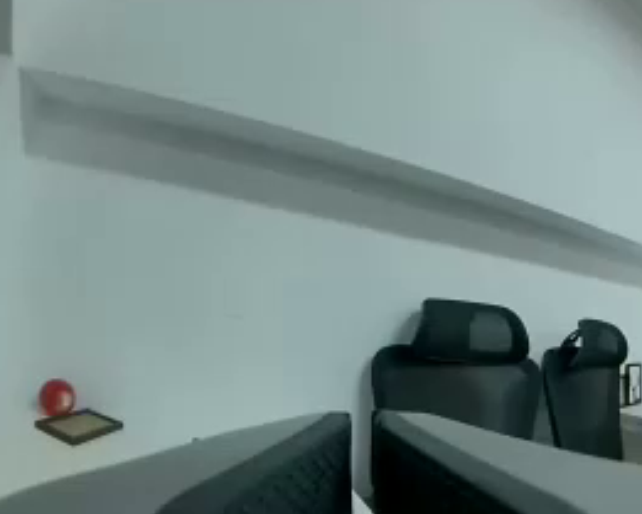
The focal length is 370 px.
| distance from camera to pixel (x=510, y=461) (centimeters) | 6.7 |
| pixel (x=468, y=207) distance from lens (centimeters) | 117.4 |
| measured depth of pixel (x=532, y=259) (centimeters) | 124.2 |
